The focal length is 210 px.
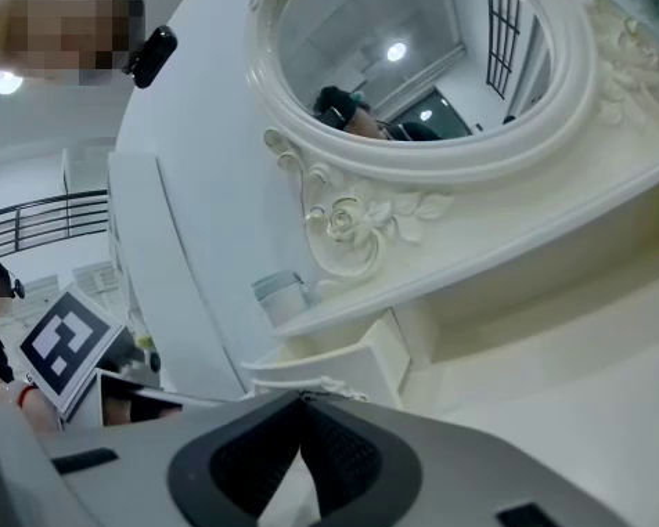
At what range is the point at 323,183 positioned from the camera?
0.324 m

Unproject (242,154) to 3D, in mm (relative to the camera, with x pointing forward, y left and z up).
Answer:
(486, 216, 290)

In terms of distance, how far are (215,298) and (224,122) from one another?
0.596 metres

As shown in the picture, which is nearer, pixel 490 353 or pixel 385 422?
pixel 385 422

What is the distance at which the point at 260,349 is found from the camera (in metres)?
0.603

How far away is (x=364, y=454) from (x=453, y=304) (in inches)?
7.49

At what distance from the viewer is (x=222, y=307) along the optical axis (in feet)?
2.240

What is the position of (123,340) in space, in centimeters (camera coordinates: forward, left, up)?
(8.7, 12.8, -4.6)

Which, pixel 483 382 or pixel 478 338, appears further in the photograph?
pixel 478 338

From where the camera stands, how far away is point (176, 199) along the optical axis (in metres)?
0.756

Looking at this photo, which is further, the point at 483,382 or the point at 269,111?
the point at 269,111

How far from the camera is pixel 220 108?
50.2cm

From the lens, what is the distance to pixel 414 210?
26.6 cm

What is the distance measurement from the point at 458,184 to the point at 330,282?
9.15 inches

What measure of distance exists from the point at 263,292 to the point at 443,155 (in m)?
0.338

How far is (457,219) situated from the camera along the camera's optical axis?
9.48 inches

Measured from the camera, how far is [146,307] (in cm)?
57.5

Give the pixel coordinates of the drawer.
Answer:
(334,360)
